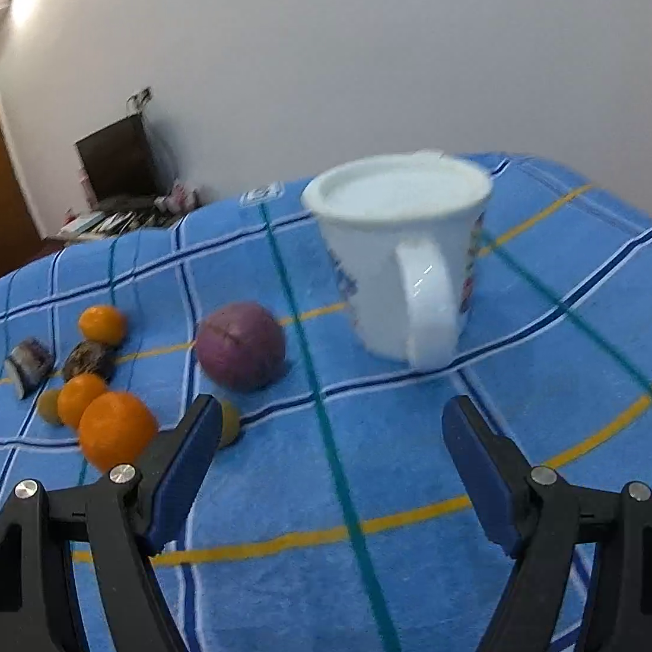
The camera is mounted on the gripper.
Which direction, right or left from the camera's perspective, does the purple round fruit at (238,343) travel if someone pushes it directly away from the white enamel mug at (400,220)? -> left
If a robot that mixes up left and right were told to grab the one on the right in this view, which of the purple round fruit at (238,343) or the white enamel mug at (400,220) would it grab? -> the purple round fruit
